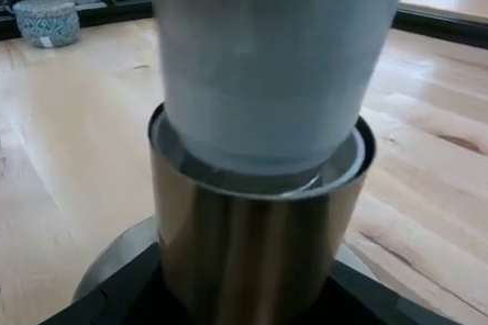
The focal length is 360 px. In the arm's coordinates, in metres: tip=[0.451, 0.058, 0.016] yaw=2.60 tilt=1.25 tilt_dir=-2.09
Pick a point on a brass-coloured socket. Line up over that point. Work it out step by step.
Brass-coloured socket: at (258, 258)
Going straight down, the gripper lands at: (241, 314)
Gap right in the image: about 0.001 m
Gap up in the image: about -0.031 m (as if seen from straight overhead; perspective puts the point's pixel above the landing spot)
Image right, in the arm's axes = (cos(yaw), sin(yaw)) = (cos(2.60), sin(2.60)) = (-0.857, 0.516)
Image up, in the arm's axes = (-sin(yaw), cos(yaw)) = (-0.516, -0.857)
Move = gap right * image right + gap up * image up = 0.001 * (-0.857, 0.516) + (-0.031) * (-0.516, -0.857) = (0.015, 0.027) m
Goal = tip + move = (0.451, 0.058) + (0.015, 0.027) = (0.466, 0.085) m
Length of the move = sqrt(0.015^2 + 0.027^2) = 0.031 m
Lined up before the move (within 0.02 m)? 0.031 >= 0.02, so no
